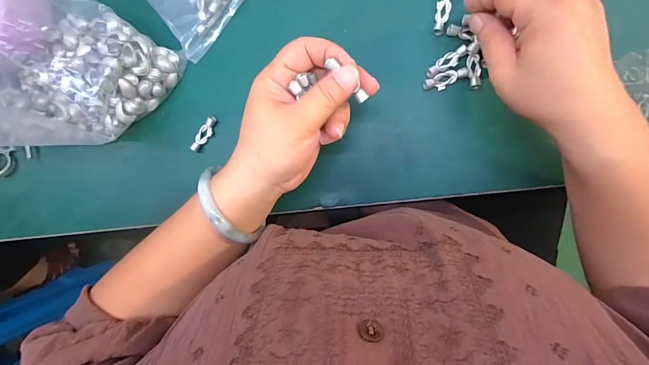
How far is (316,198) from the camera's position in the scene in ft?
1.051

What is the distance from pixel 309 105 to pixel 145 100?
0.184 m

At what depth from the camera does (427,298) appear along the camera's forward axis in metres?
0.195

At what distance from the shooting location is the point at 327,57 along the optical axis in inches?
9.12

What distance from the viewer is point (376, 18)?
30.7cm

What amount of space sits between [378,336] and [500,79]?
7.19 inches

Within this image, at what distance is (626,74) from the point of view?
284 millimetres

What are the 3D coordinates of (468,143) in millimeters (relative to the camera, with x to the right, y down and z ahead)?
(128, -35, 303)

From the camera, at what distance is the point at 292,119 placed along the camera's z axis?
8.79 inches

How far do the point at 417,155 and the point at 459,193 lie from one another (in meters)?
0.052

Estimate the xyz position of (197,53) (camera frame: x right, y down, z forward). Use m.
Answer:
(-0.122, -0.123, 0.324)

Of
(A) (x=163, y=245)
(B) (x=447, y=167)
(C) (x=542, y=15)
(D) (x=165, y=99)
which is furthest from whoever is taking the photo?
(D) (x=165, y=99)

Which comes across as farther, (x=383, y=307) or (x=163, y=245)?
(x=163, y=245)

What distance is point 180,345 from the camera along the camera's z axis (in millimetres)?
196

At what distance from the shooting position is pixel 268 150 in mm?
227

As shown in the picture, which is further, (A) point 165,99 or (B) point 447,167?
(A) point 165,99

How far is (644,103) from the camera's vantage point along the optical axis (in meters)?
0.282

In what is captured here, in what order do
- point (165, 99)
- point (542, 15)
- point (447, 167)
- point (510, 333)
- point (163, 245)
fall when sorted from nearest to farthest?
1. point (510, 333)
2. point (542, 15)
3. point (163, 245)
4. point (447, 167)
5. point (165, 99)

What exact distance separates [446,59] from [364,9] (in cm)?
8.7

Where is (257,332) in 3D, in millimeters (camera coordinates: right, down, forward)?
(-36, 81, 182)

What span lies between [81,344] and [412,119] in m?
0.303

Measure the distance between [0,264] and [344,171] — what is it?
896mm

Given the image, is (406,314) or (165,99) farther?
(165,99)
